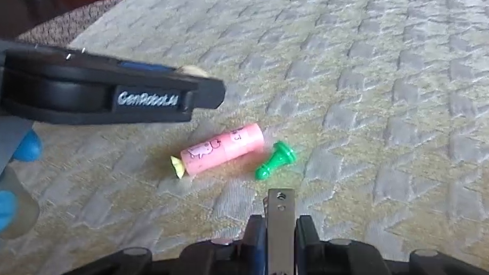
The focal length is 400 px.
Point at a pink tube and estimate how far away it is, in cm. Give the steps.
Position in the image: (223, 148)
Opposite edges: (174, 166), (262, 134)
Apparent size = √((262 − 174)² + (166 − 134)²) = 94 px
Actual size ≈ 5.9 cm
Distance = focal length × actual size / apparent size = 400 × 5.9 / 94 = 25.1 cm
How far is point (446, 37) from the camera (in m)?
0.343
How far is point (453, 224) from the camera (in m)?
0.199
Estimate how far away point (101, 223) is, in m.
0.224
